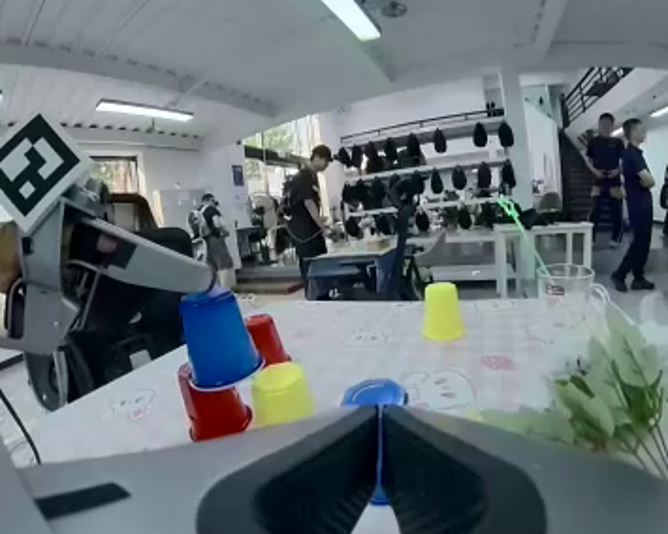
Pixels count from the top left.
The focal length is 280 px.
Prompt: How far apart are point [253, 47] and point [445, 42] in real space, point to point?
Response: Roughly 2.10 metres.

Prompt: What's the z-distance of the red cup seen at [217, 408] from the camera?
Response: Roughly 0.26 metres.

